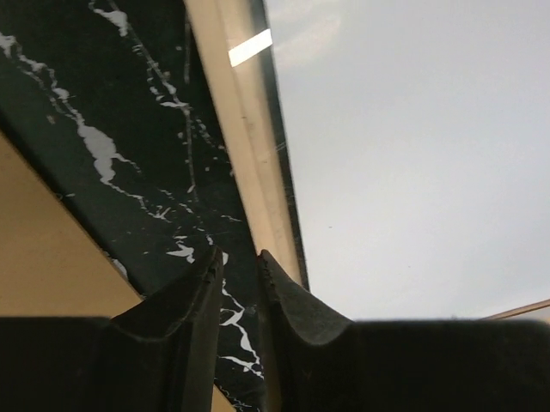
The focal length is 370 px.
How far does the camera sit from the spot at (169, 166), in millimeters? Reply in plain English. From the viewpoint of this photo, the spot at (169, 166) is 162 millimeters away.
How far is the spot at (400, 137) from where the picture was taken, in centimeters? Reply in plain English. The spot at (400, 137) sits 18.4 centimeters from the camera.
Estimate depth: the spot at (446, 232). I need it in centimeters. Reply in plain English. The estimated depth of the spot at (446, 232) from the camera is 23.4 centimeters.
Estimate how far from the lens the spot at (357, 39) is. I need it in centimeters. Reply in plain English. From the lens, the spot at (357, 39) is about 14.9 centimeters away.
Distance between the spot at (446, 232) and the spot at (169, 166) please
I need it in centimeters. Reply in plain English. The real-world distance between the spot at (446, 232) and the spot at (169, 166) is approximately 17.0 centimeters.
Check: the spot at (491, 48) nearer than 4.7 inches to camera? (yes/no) No
